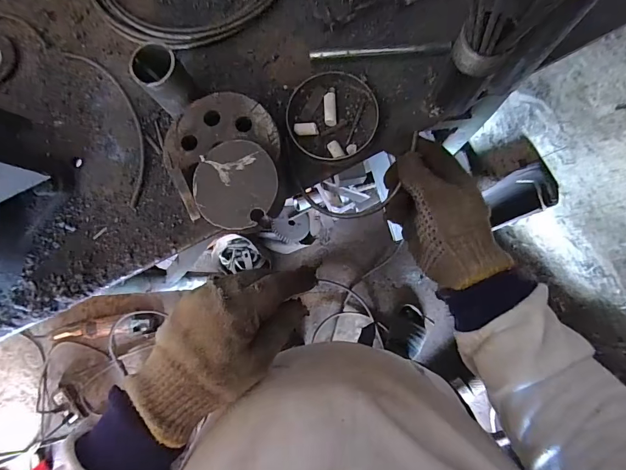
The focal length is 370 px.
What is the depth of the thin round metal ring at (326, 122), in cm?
37.1
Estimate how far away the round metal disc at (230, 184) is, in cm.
30.0
